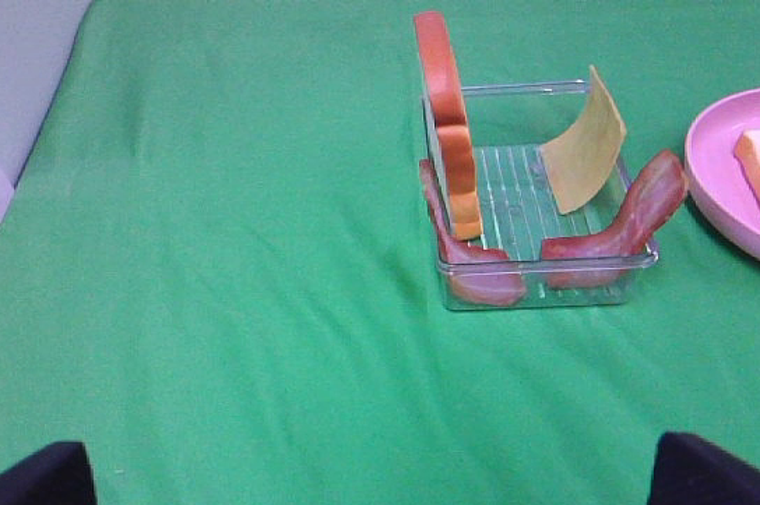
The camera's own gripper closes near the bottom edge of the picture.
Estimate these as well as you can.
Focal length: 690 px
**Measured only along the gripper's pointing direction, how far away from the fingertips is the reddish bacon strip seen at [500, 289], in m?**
Approx. 0.315m.

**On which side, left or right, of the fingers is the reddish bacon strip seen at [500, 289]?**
Right.

